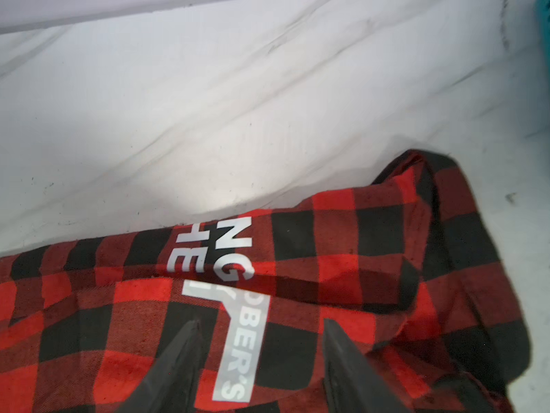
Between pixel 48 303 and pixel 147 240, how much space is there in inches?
5.25

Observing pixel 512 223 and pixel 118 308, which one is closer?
pixel 118 308

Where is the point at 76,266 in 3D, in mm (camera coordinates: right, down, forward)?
(-210, 59, 230)

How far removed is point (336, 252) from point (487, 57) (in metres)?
0.226

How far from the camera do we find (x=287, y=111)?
24.6 centimetres

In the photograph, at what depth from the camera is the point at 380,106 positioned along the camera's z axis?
0.235 m

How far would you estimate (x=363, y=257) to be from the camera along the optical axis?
7.67 inches

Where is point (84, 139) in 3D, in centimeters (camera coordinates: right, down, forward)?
(-24.4, -8.0, 27.6)

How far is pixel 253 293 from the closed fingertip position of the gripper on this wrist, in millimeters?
84

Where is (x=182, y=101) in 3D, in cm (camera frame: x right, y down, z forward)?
(-11.1, -11.8, 26.5)

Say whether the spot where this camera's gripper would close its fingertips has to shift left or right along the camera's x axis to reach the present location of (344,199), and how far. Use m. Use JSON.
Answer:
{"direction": "right", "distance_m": 0.066}

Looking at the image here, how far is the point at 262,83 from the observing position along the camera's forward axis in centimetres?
25.5

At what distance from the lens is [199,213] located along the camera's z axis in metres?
0.242

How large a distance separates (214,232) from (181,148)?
4.27 inches

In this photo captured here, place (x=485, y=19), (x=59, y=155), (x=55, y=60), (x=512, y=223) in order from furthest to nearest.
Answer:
(x=55, y=60) → (x=59, y=155) → (x=485, y=19) → (x=512, y=223)

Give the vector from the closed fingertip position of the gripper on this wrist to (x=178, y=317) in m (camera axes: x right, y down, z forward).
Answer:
(-0.067, 0.032, 0.081)

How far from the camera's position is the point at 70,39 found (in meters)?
0.304

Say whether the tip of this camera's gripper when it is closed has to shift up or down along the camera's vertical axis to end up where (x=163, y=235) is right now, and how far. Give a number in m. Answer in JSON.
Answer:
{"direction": "up", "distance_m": 0.021}

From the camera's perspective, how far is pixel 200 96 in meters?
0.263

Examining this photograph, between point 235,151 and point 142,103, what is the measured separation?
0.458ft

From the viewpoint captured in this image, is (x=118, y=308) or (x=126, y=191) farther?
(x=126, y=191)

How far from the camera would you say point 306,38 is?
0.256m

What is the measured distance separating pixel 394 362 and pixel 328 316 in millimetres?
54

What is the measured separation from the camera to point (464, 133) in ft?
0.732

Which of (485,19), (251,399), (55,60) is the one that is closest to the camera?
(251,399)

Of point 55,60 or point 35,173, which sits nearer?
point 35,173

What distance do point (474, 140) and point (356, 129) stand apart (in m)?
0.101
